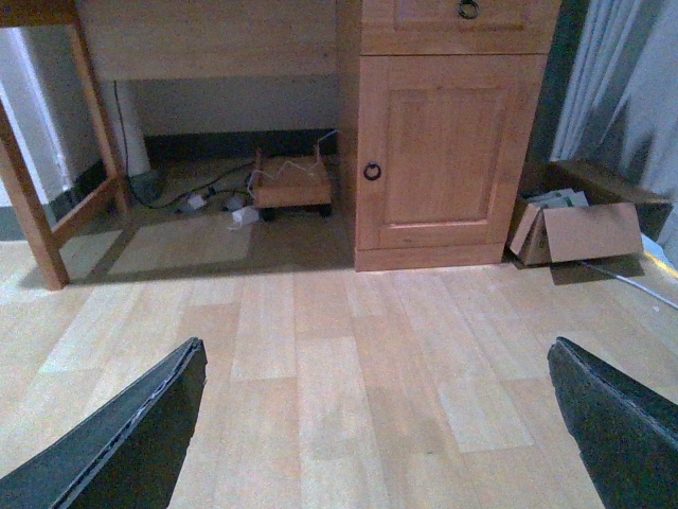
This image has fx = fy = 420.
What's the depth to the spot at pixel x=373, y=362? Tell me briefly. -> I'd estimate 86.2 cm.
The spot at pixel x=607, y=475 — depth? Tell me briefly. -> 8.2 cm.
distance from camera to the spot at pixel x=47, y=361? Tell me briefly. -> Estimated at 87.3 cm.
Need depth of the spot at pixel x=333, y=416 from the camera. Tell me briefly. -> Approximately 74.7 cm.
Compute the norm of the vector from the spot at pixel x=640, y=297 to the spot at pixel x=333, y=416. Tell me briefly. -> It's about 80.0 cm.
